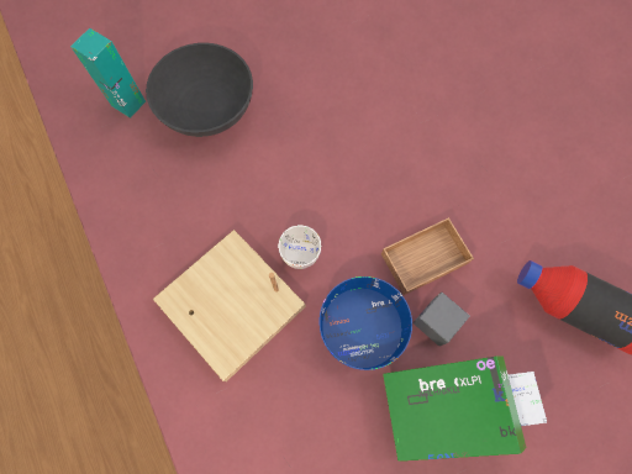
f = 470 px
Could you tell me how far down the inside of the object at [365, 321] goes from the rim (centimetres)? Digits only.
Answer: 4
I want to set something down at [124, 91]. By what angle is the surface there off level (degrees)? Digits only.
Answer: 90
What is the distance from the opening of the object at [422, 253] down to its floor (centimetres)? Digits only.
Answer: 2
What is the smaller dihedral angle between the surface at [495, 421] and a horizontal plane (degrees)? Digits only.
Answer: 32
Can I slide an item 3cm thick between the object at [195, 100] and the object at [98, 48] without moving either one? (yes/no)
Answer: No
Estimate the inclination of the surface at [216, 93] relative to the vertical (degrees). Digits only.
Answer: 87
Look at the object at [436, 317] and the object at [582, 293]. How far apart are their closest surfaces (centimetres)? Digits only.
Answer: 7
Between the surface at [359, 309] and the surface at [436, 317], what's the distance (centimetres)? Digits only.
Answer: 9
